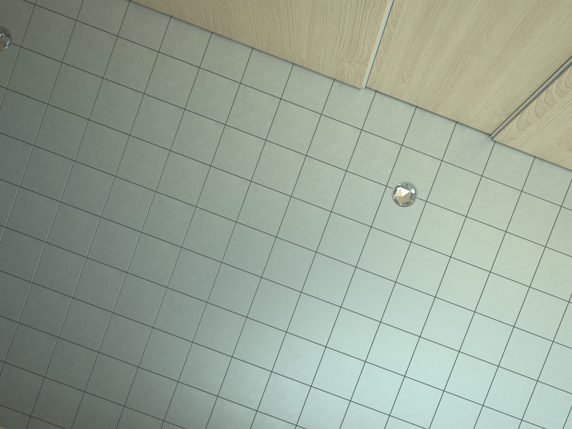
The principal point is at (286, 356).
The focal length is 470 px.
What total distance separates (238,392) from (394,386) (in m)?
1.20

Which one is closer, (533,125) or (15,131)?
(533,125)

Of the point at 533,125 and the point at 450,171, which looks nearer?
the point at 533,125

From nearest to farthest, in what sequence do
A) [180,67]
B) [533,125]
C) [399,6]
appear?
[399,6]
[533,125]
[180,67]

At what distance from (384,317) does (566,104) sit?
67.8 inches

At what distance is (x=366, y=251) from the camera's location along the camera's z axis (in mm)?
3595

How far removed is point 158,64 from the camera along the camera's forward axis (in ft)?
11.6

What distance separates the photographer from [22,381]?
3.63m

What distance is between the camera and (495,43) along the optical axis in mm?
2653

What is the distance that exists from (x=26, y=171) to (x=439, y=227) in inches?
123

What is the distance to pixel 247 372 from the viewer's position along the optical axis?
11.9 feet

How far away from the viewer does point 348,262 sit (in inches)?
142

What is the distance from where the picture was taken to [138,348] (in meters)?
3.62

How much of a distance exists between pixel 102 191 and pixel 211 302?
1164 millimetres

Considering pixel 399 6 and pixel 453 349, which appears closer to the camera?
pixel 399 6

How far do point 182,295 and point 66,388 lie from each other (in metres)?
1.15

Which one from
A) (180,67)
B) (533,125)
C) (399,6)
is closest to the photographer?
(399,6)

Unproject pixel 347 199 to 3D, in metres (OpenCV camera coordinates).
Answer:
(0.46, -1.18, 3.58)

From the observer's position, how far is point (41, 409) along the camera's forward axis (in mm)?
3644

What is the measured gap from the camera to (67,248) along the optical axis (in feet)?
11.8

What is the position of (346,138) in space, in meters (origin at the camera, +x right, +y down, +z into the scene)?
(0.45, -1.63, 3.56)

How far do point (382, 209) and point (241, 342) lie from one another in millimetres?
1464

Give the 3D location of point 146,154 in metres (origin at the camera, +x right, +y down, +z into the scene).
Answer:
(-1.04, -1.51, 3.56)
